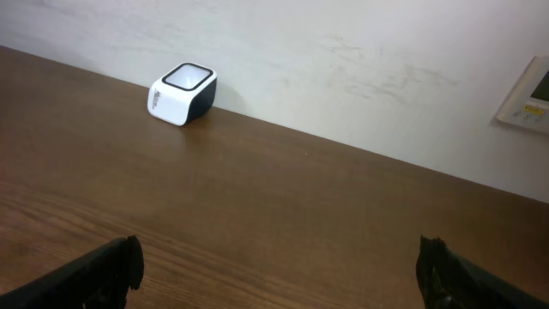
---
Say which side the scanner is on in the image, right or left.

left

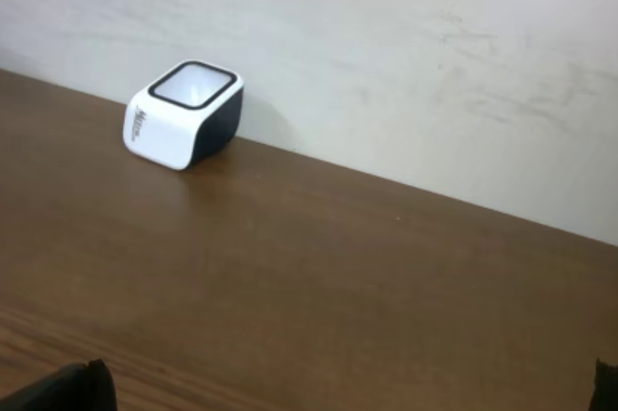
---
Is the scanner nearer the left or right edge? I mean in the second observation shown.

left

